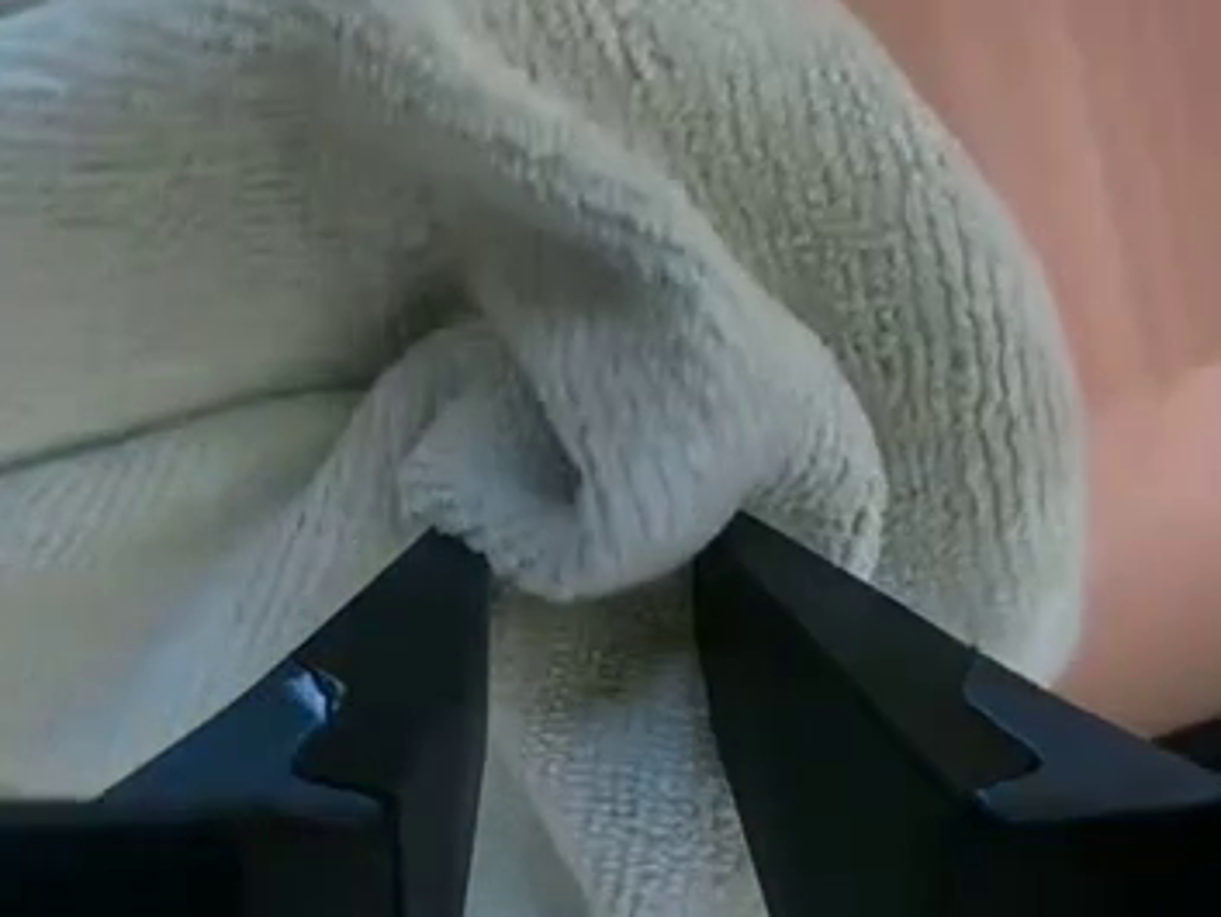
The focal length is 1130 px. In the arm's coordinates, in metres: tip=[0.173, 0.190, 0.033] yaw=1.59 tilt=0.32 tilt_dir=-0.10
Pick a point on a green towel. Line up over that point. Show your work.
Green towel: pixel (572, 472)
Going straight down, the gripper lands at: (623, 576)
Error right in the picture: about -0.005 m
Error up in the picture: about 0.014 m
Picture right, in the arm's axes = (cos(yaw), sin(yaw)) = (cos(1.59), sin(1.59)) = (-0.019, 1.000)
Picture up, in the arm's axes = (-sin(yaw), cos(yaw)) = (-1.000, -0.019)
Move = error right * picture right + error up * picture up = -0.005 * (-0.019, 1.000) + 0.014 * (-1.000, -0.019) = (-0.014, -0.005) m
New position = tip + move = (0.173, 0.190) + (-0.014, -0.005) = (0.159, 0.185) m
Distance to move = sqrt((-0.014)^2 + (-0.005)^2) = 0.015 m
Lined up before moving (within 0.02 m)? 0.015 < 0.02, so yes
